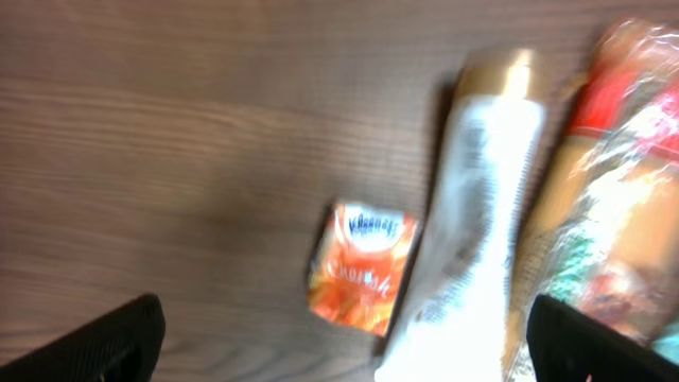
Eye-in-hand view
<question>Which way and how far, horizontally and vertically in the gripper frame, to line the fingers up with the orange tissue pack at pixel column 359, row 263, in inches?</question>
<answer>Right 0.4 inches / down 2.1 inches.</answer>
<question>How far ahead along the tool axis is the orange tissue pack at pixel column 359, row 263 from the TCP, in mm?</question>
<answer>91 millimetres.</answer>
